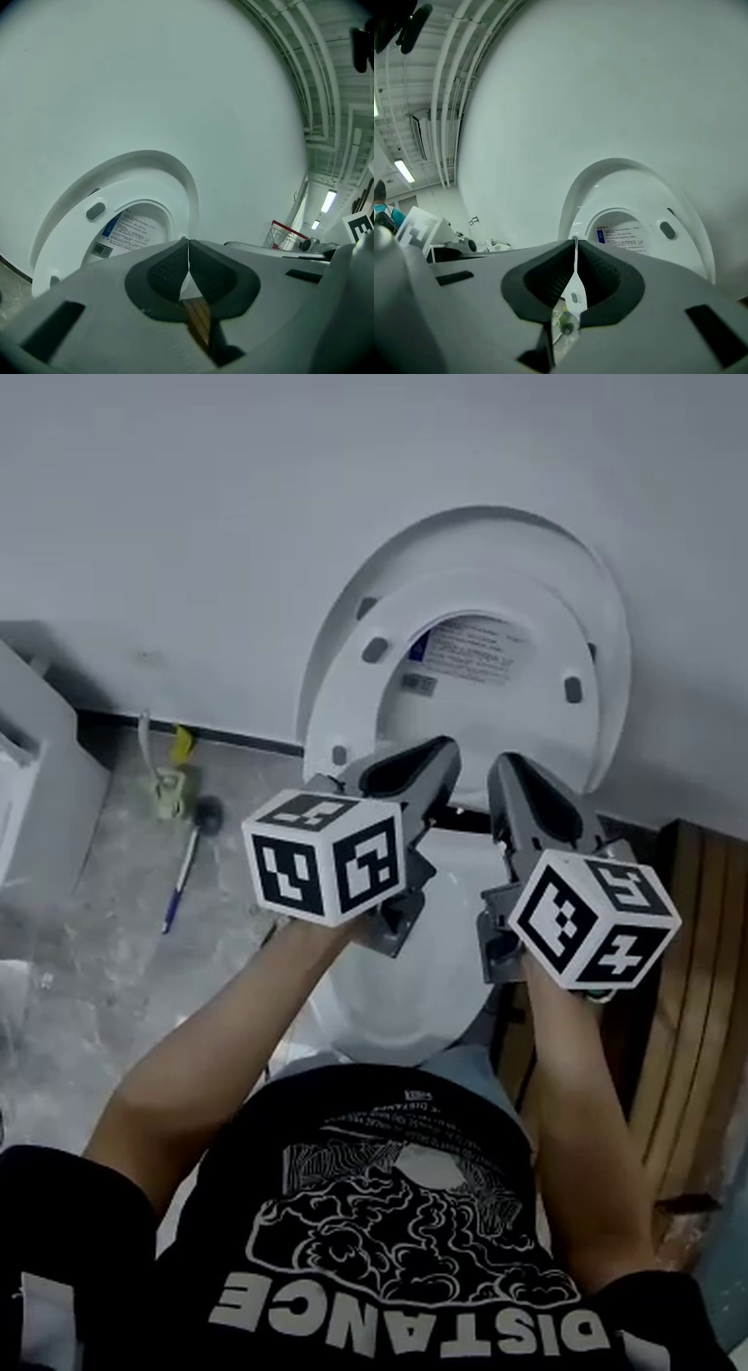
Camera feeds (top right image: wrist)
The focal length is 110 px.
Q1. the depth at the seat @ <641, 204>? Round it. Write numbers in words.
A1. Twenty-five centimetres

Q2. Need to know if pixel <554, 103> is further from the camera than pixel <596, 93>.
A2. Yes

Q3. Could you check if pixel <523, 137> is closer to the camera than 20 centimetres?
A3. No

Q4. Distance from camera: which is greater, pixel <672, 222> or pixel <513, 153>?
A4. Pixel <513, 153>

Q5. Pixel <523, 137> and the seat @ <641, 204>: distance? Round it. Write numbers in words.
A5. Fifty-four centimetres

Q6. I need to know: is pixel <662, 253> nearer the camera than pixel <507, 131> is?
A6. Yes

